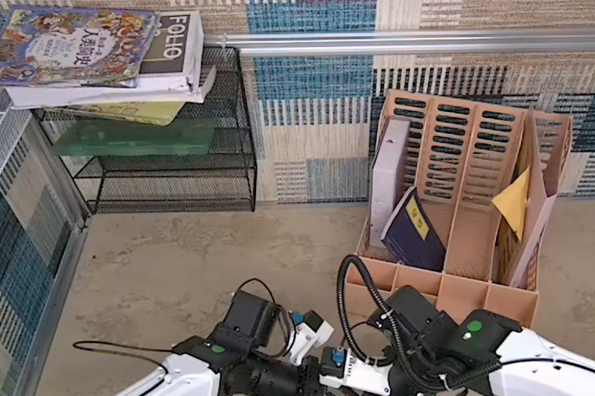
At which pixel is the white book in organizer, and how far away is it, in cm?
(391, 165), 99.7 cm
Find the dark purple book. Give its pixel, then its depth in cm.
(411, 235), 104.3 cm
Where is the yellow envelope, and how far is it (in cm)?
(512, 202), 87.9 cm
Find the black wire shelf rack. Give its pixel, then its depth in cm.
(123, 163), 116.9 cm
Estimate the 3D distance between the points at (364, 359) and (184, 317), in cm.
47.4
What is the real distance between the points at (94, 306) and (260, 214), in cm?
38.1
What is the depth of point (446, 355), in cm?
59.1
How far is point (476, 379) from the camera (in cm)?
58.0
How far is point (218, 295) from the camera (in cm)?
108.7
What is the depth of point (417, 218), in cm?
105.8
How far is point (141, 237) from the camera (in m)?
1.179
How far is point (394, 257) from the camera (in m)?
0.988
